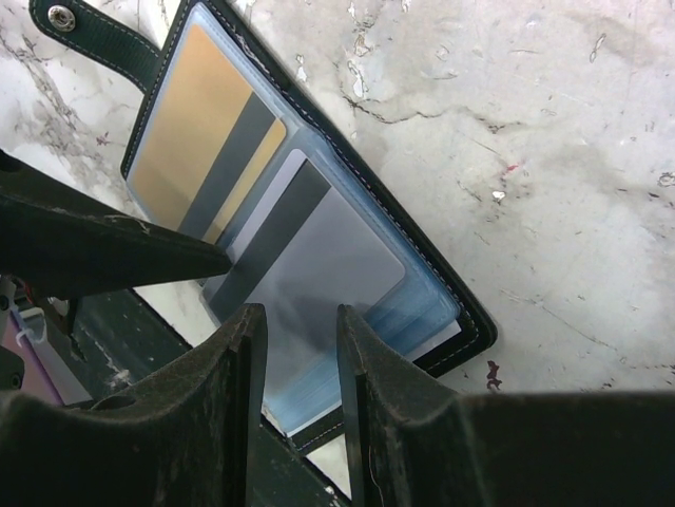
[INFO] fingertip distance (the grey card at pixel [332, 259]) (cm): 2.1
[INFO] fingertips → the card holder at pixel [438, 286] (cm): 4.5
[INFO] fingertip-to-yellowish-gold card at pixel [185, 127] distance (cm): 9.1
